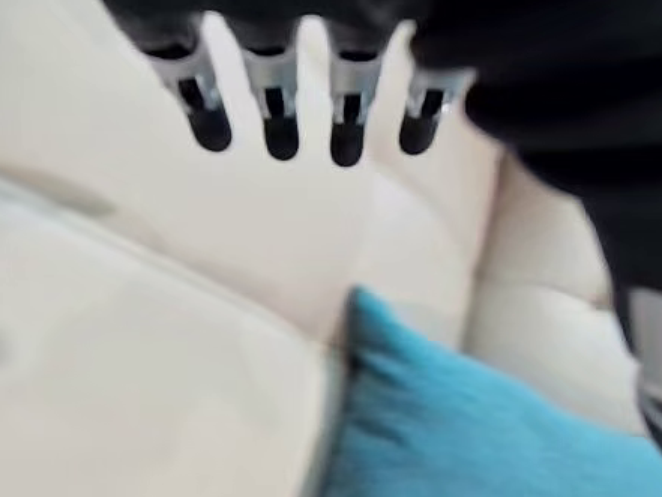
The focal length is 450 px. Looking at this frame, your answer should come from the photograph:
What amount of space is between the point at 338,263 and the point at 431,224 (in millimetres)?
181

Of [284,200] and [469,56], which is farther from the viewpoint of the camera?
[284,200]

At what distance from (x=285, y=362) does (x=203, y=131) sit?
0.26m

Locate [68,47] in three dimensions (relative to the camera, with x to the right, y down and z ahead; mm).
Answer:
(-139, -107, 243)

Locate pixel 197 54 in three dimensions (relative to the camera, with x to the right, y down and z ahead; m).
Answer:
(-0.031, -0.045, 0.104)

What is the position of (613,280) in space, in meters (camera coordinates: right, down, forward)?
(0.064, 0.007, 0.101)

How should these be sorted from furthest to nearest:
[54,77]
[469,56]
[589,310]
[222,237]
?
1. [589,310]
2. [222,237]
3. [54,77]
4. [469,56]

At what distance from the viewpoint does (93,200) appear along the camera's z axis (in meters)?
0.26

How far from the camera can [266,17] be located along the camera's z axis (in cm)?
8.1

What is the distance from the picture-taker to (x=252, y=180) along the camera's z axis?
34.6 cm

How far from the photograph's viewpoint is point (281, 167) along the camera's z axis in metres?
0.37

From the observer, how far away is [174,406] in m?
0.30

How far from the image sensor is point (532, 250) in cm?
63.5

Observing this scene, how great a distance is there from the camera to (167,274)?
293mm

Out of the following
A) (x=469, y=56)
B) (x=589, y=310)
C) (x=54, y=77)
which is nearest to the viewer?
(x=469, y=56)

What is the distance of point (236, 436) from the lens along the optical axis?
329 millimetres

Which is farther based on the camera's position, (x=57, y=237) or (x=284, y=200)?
(x=284, y=200)

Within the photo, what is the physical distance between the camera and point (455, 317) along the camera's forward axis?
1.983ft

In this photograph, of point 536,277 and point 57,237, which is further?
point 536,277

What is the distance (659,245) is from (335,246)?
1.176 feet

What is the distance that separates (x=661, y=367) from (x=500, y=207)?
22.14 inches

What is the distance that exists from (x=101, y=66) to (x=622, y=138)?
0.883 ft

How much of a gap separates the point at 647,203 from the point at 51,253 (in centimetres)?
25.8
